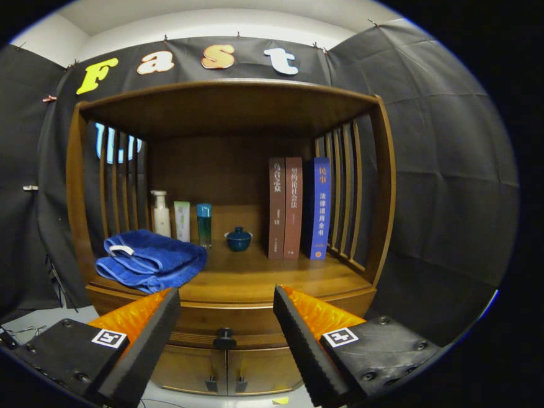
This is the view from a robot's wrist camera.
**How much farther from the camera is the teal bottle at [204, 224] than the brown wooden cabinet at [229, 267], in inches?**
3.6in

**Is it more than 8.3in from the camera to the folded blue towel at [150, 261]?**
Yes

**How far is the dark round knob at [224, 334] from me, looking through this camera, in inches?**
9.9in

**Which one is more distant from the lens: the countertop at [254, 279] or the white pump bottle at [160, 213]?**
The white pump bottle

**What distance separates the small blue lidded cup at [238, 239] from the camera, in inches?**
19.5in

